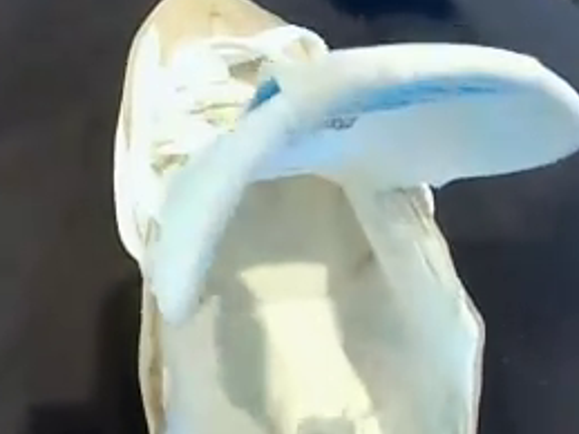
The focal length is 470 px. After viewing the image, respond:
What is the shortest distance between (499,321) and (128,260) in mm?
188

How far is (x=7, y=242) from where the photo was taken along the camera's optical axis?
0.193 meters

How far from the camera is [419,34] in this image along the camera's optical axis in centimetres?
28.4

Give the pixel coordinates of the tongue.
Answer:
(378, 121)

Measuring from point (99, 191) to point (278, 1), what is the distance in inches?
6.31

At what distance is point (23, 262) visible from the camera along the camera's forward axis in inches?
7.55

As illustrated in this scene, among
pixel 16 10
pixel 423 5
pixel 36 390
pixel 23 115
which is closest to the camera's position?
pixel 36 390

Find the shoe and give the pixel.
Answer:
(309,390)

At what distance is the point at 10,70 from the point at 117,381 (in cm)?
18.3

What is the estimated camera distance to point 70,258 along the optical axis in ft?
0.647

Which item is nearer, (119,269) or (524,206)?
(119,269)

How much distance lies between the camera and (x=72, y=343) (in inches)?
7.27

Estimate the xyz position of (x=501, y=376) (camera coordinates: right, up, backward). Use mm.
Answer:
(113, -77, -218)

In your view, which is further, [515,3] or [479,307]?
[515,3]

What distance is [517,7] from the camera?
0.324 meters

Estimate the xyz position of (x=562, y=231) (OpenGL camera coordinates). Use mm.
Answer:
(169, -2, -257)

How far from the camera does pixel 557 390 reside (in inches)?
8.78

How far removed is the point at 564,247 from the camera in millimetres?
253

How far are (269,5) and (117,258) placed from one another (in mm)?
176
